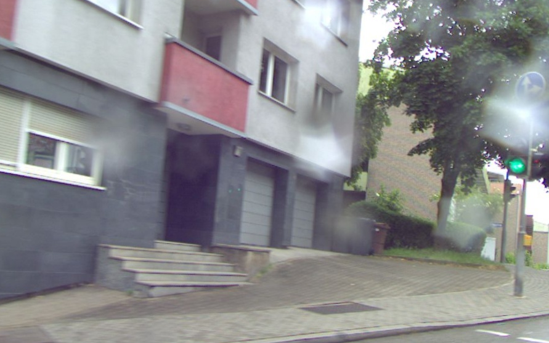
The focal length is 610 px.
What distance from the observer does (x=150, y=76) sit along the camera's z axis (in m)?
11.0

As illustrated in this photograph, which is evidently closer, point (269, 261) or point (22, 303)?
point (22, 303)

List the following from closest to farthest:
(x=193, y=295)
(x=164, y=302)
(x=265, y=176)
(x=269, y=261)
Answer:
(x=164, y=302) < (x=193, y=295) < (x=269, y=261) < (x=265, y=176)

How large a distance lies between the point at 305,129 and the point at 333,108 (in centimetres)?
225

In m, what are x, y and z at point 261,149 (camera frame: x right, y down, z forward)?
(-0.34, -0.50, 14.83)

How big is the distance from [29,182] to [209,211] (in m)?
4.91

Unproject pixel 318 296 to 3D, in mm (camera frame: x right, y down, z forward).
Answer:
(731, 2055, 10366)

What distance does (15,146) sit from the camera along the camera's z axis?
874 centimetres

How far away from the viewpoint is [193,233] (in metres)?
13.1

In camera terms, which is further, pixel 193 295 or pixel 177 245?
pixel 177 245

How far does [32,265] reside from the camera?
8.88m

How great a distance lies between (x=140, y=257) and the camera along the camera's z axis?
33.4 feet

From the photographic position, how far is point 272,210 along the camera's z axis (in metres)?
16.0

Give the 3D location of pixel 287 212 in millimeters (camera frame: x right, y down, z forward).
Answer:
(314, 1056, 16058)

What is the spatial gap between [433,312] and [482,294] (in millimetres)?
2568

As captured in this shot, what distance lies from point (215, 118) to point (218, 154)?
1040 mm

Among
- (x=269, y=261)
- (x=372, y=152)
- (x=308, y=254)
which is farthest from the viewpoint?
(x=372, y=152)

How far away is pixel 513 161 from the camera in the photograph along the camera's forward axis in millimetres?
12642

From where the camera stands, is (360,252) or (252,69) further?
(360,252)

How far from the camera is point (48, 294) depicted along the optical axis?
892 cm

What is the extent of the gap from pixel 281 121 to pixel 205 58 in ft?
12.8

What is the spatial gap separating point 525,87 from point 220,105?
19.9 feet

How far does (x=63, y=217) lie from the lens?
30.9 feet
